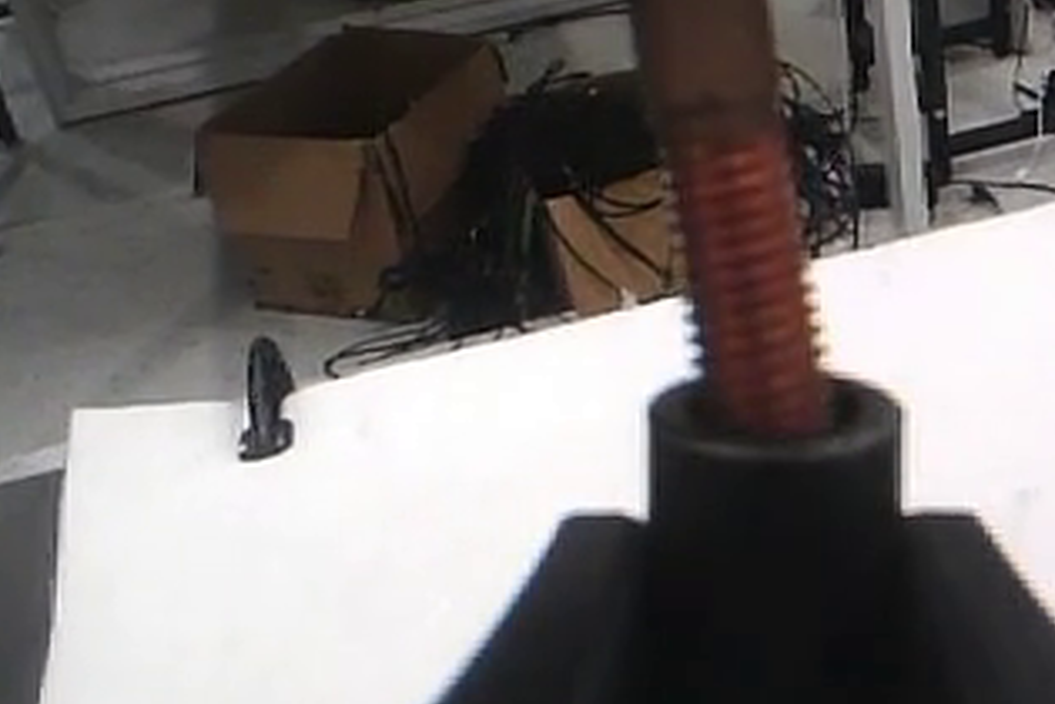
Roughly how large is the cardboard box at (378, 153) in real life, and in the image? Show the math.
Actual size ~ 42.3 cm
Endpoints: (235, 251), (501, 70)
Apparent size = sqrt((501 - 235)**2 + (251 - 70)**2) = 322 px
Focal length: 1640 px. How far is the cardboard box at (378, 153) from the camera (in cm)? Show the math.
Distance = focal length * actual size / apparent size = 1640 * 42.3 / 322 = 215.4 cm
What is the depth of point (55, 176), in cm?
264.9
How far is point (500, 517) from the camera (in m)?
0.648
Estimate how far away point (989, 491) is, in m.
0.624
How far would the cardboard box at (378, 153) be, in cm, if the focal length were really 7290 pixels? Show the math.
Distance = focal length * actual size / apparent size = 7290 * 42.3 / 322 = 957.7 cm
